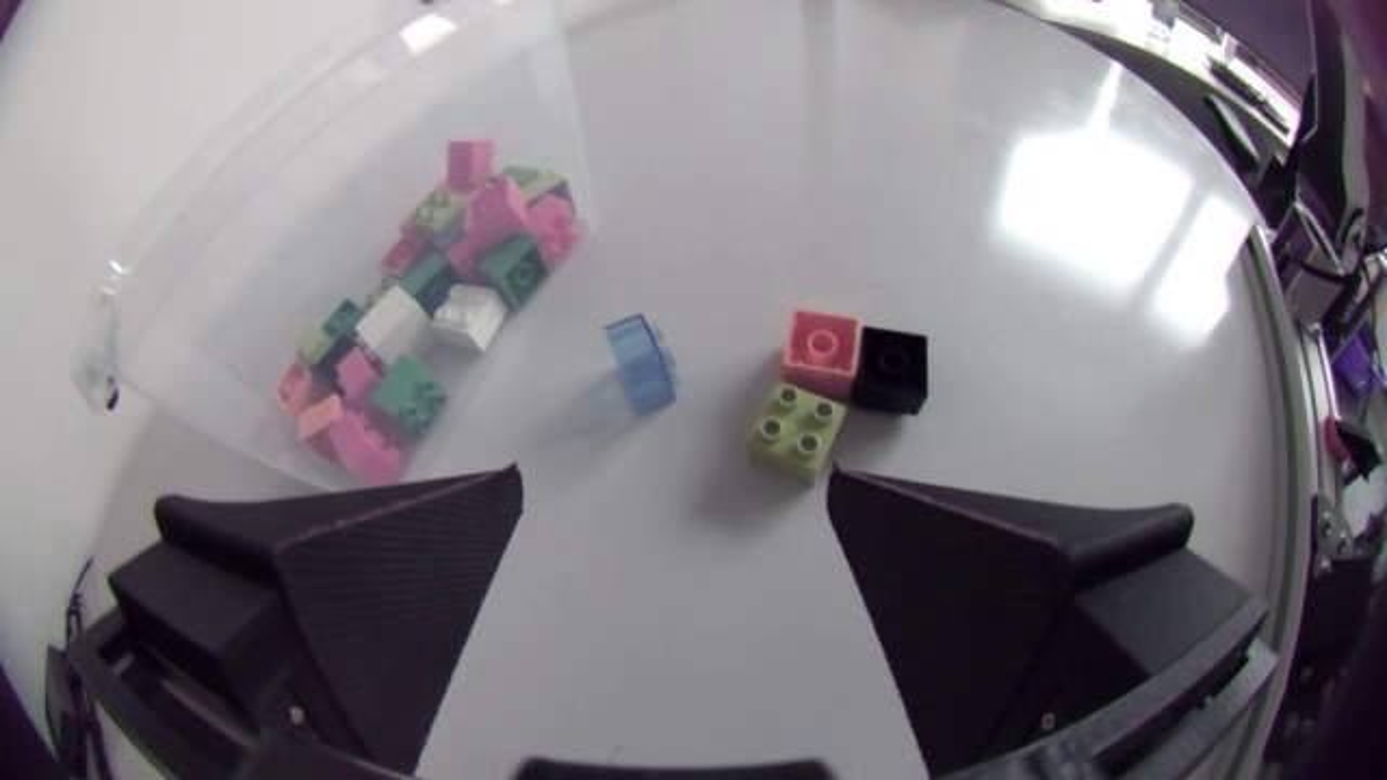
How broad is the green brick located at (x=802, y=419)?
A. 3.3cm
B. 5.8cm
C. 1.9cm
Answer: A. 3.3cm
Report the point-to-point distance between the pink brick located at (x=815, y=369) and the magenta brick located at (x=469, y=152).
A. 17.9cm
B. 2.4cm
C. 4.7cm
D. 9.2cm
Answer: A. 17.9cm
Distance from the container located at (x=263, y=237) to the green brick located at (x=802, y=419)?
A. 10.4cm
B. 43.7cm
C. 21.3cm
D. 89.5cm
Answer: C. 21.3cm
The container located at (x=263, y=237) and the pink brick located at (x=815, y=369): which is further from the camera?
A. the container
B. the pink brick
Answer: B. the pink brick
